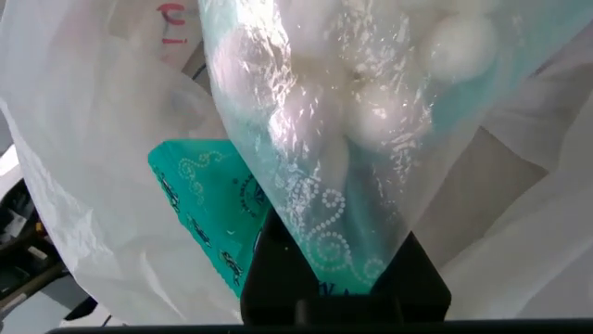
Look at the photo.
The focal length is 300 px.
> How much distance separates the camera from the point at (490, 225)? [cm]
17.9 cm
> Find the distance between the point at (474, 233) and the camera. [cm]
18.4 cm
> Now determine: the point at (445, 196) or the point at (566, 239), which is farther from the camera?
the point at (445, 196)
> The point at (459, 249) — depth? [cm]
18.3 cm
